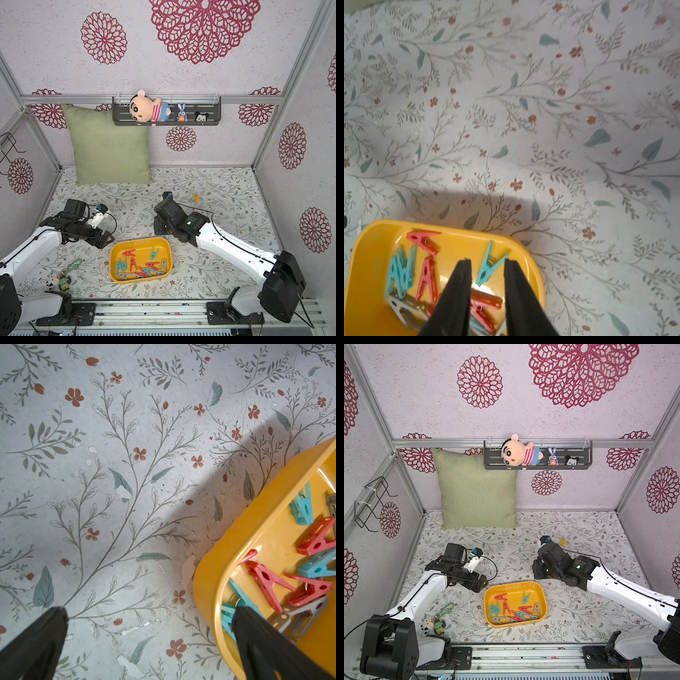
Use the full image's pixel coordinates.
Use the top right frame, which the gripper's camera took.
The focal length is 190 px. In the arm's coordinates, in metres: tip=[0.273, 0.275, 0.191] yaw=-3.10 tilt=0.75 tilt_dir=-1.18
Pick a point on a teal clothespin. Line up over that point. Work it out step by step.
Teal clothespin: at (489, 266)
Where the gripper would land: (527, 235)
Error right in the image ≈ -0.050 m
Error up in the image ≈ -0.039 m
Image right, in the arm's axes = (cos(yaw), sin(yaw)) = (cos(-3.10), sin(-3.10)) = (-0.999, -0.042)
Image up, in the arm's axes = (-sin(yaw), cos(yaw)) = (0.042, -0.999)
Move = error right × image right + error up × image up = -0.050 × (-0.999, -0.042) + (-0.039) × (0.042, -0.999) = (0.048, 0.041) m
Target = tip + move = (0.273, 0.275) + (0.048, 0.041) = (0.321, 0.316) m
Distance to move = √(0.048² + 0.041²) = 0.063 m
Lined up already (within 0.02 m)? 0.063 ≥ 0.02, so no
